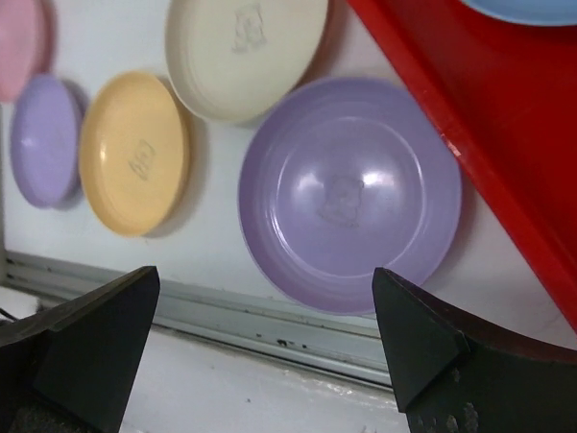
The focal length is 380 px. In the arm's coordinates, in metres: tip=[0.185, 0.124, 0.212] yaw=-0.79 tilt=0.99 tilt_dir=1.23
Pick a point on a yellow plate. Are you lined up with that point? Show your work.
Yellow plate: pixel (133, 143)
Where the gripper would land if lowered straight down: (403, 247)
Gap right in the image ≈ -0.334 m
Gap up in the image ≈ 0.120 m
Image right, in the arm's axes = (cos(yaw), sin(yaw)) = (cos(-0.79), sin(-0.79)) = (0.704, -0.710)
Image up, in the arm's axes = (-sin(yaw), cos(yaw)) = (0.710, 0.704)
Move = gap right × image right + gap up × image up = -0.334 × (0.704, -0.710) + 0.120 × (0.710, 0.704) = (-0.150, 0.322) m
Goal = tip + move = (0.185, 0.124) + (-0.150, 0.322) = (0.035, 0.446) m
Length of the move = √((-0.150)² + 0.322²) = 0.355 m
Lined up (within 0.02 m)? 0.355 ≥ 0.02, so no
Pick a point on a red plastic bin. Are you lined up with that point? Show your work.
Red plastic bin: pixel (494, 82)
Where the gripper would land if lowered straight down: (403, 247)
Gap right in the image ≈ 0.065 m
Gap up in the image ≈ 0.121 m
Image right, in the arm's axes = (cos(yaw), sin(yaw)) = (cos(-0.79), sin(-0.79)) = (0.704, -0.710)
Image up, in the arm's axes = (-sin(yaw), cos(yaw)) = (0.710, 0.704)
Move = gap right × image right + gap up × image up = 0.065 × (0.704, -0.710) + 0.121 × (0.710, 0.704) = (0.132, 0.039) m
Goal = tip + move = (0.185, 0.124) + (0.132, 0.039) = (0.317, 0.163) m
Length of the move = √(0.132² + 0.039²) = 0.138 m
Lined up (within 0.02 m)? 0.138 ≥ 0.02, so no
